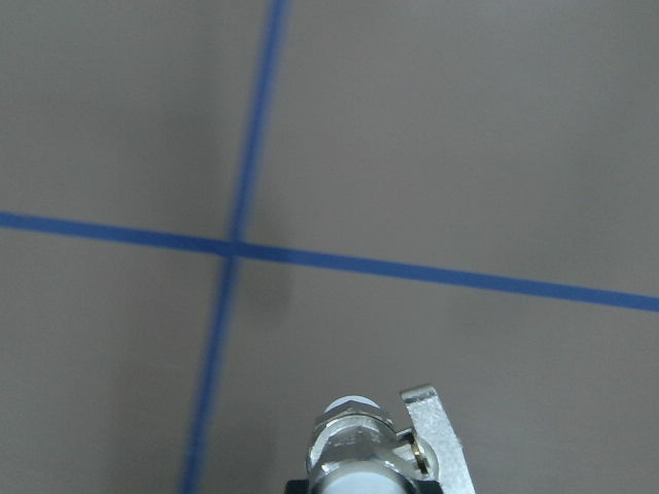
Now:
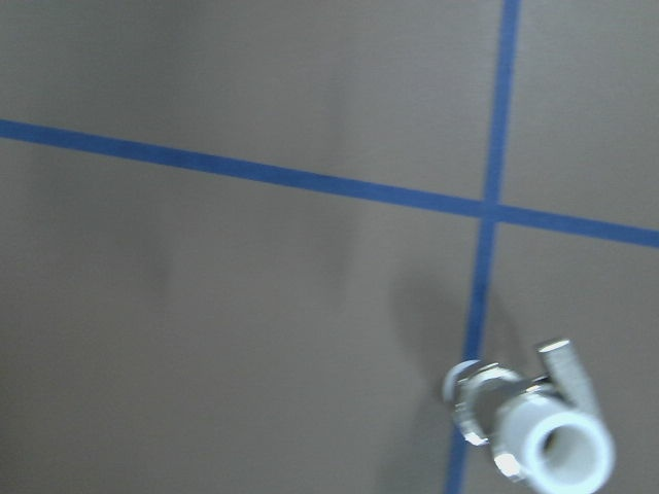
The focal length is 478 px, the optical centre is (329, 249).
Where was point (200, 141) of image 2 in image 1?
[582, 275]
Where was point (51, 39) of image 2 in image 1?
[462, 196]
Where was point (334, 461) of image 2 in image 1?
out of view
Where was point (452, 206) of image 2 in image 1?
out of view
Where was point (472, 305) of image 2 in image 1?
out of view
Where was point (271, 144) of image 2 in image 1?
[637, 275]
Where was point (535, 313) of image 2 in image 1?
out of view
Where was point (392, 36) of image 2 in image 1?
out of view
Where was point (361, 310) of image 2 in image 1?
out of view
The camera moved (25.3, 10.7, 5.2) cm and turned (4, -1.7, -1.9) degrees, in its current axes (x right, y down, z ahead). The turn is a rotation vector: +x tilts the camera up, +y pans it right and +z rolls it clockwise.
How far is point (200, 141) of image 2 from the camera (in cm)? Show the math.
Same point in image 1: (582, 275)
Lens distortion: small
With the camera's turn undone = (582, 275) rotated by (-4, 1.7, 1.9) degrees = (601, 318)
Disparity in x = 601 - 200 = 401 px
Pixels from centre = 601 - 329 = 272 px
Depth = (focal length · move right - pixels from centre · move ahead) / disparity = (478 · 25.3 - 272 · 5.2) / 401 = (12093.4 - 1414.4) / 401 = 10679 / 401 = 26.6 cm
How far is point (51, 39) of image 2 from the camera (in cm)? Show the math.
Same point in image 1: (462, 196)
Lens distortion: small
With the camera's turn undone = (462, 196) rotated by (-4, 1.7, 1.9) degrees = (478, 234)
Disparity in x = 478 - 51 = 427 px
Pixels from centre = 478 - 329 = 149 px
Depth = (focal length · move right - pixels from centre · move ahead) / disparity = (478 · 25.3 - 149 · 5.2) / 427 = (12093.4 - 774.8) / 427 = 11318.6 / 427 = 26.5 cm
